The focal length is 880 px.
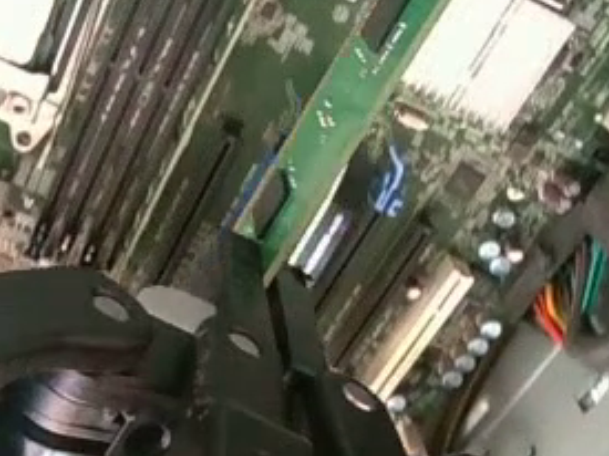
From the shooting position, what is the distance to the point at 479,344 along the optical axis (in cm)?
36.2

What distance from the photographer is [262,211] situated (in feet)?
0.55

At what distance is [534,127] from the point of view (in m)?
0.33

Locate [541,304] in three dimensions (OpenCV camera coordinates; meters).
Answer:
(0.086, 0.029, 0.333)

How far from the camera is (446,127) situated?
331 millimetres

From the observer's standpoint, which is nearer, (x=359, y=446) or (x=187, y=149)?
(x=359, y=446)

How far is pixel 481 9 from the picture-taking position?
0.30 meters

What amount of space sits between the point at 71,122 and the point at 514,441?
0.672 feet

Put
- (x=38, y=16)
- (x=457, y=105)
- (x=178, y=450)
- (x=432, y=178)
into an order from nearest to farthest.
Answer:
(x=178, y=450), (x=38, y=16), (x=457, y=105), (x=432, y=178)

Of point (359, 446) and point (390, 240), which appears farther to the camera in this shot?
point (390, 240)

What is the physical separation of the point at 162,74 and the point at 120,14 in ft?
0.08

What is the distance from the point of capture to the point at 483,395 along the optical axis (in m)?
0.37

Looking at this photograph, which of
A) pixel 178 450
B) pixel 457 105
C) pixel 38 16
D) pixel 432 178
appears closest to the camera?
pixel 178 450

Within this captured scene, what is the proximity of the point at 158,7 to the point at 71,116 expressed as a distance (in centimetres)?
5.0

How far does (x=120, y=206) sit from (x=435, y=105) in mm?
120

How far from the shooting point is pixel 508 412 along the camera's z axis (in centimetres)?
35.1

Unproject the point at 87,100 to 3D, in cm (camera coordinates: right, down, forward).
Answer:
(-7.7, -4.5, 31.1)

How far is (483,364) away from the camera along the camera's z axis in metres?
0.37

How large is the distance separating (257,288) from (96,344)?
0.04m

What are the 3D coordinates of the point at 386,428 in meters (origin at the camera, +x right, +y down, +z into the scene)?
(0.012, 0.029, 0.126)

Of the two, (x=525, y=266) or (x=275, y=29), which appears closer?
(x=275, y=29)

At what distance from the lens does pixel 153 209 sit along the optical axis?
0.33 m
